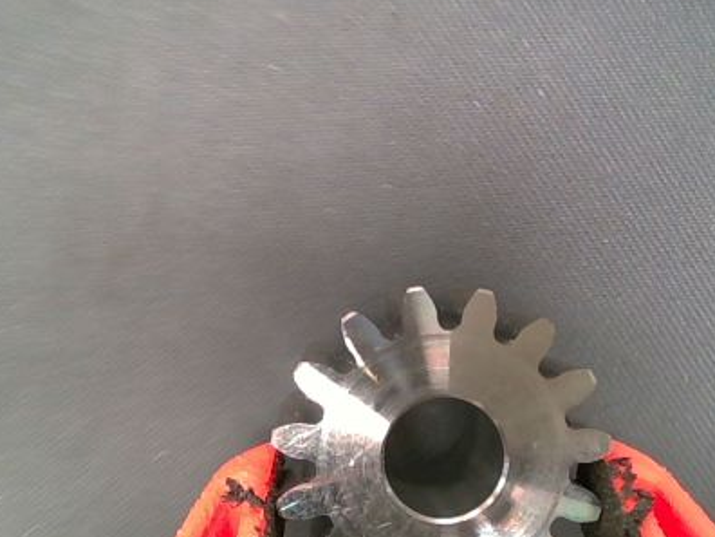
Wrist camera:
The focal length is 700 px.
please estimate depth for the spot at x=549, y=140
roughly 11.7 cm
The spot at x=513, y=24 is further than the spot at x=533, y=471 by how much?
roughly 3.3 cm
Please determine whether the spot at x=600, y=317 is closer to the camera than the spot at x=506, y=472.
no
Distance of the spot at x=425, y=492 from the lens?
roughly 8.4 cm
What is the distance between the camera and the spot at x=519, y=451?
roughly 8.2 cm
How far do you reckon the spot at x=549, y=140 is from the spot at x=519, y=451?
roughly 5.7 cm
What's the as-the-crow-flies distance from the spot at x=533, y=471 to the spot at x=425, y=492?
roughly 1.3 cm
